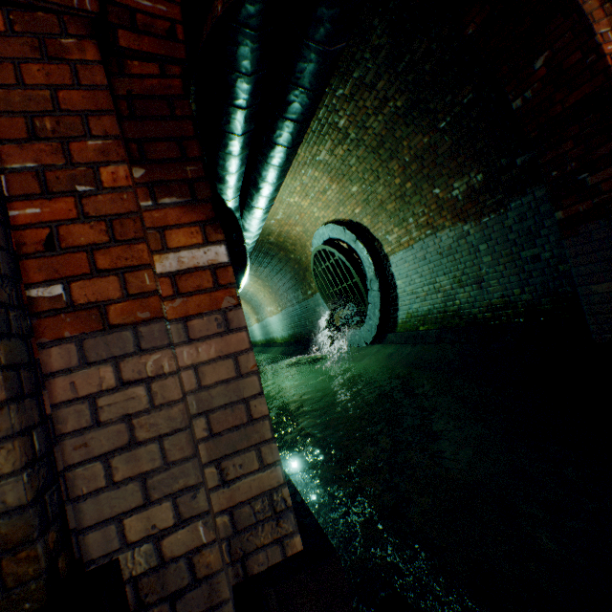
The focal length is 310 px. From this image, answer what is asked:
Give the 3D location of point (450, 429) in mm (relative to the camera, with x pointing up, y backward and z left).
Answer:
(-1284, -3172, -1502)

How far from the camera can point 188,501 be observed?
0.99m

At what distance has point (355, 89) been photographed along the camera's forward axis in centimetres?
453

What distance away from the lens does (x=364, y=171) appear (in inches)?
233

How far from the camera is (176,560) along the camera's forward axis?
96cm

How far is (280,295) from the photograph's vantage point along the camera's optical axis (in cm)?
1520

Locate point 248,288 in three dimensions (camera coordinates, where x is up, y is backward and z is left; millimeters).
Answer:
(1091, -18875, 3569)

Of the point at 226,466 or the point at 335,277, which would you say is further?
the point at 335,277

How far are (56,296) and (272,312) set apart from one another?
17.2 metres

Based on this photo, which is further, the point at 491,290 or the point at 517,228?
the point at 491,290

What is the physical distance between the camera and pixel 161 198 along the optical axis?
4.06ft

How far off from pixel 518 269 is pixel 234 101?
423 cm

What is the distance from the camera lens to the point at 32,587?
79cm

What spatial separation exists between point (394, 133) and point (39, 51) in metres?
4.92

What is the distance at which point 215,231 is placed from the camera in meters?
1.29

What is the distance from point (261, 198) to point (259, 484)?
5336 mm

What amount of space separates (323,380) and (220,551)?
21.3ft

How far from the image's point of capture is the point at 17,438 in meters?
0.82

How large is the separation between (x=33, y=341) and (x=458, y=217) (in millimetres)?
5176

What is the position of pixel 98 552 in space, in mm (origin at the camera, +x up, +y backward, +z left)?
(-726, -902, 613)

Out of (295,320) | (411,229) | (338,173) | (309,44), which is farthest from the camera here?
(295,320)

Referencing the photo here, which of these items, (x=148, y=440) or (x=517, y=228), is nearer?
(x=148, y=440)

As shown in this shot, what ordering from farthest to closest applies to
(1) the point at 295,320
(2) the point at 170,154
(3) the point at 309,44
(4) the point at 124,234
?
1. (1) the point at 295,320
2. (3) the point at 309,44
3. (2) the point at 170,154
4. (4) the point at 124,234
